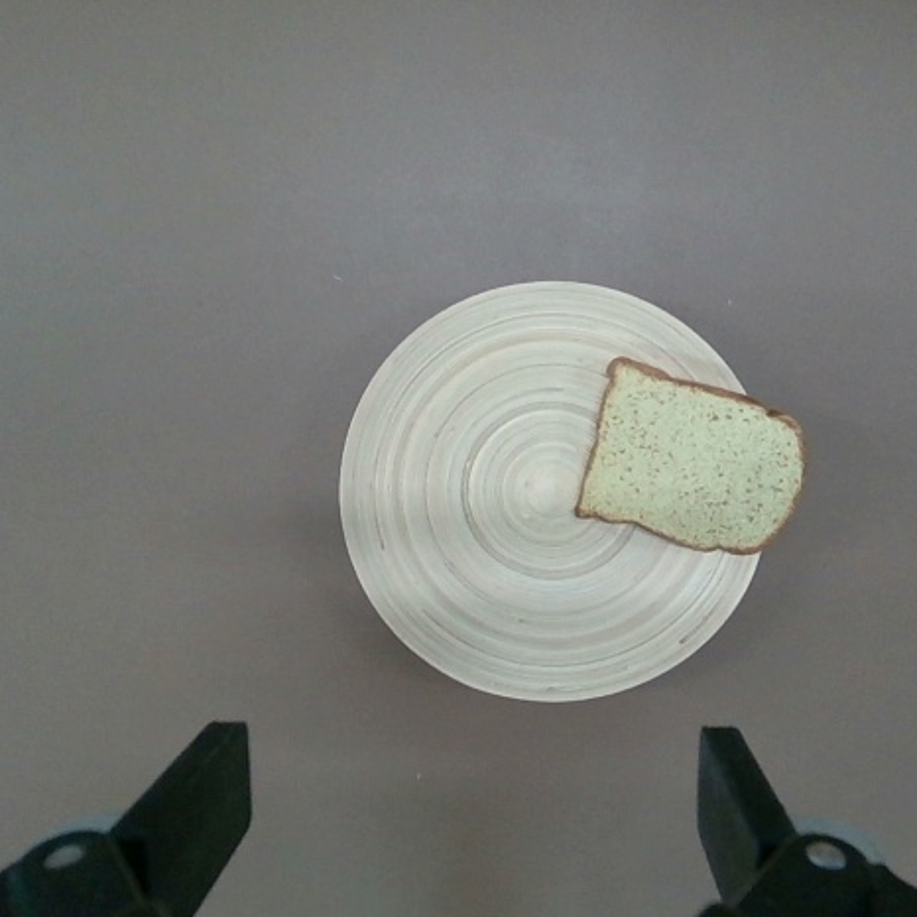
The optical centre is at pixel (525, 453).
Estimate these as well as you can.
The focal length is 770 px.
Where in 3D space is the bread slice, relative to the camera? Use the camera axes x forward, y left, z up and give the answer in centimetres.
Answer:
(51.5, -11.6, -0.8)
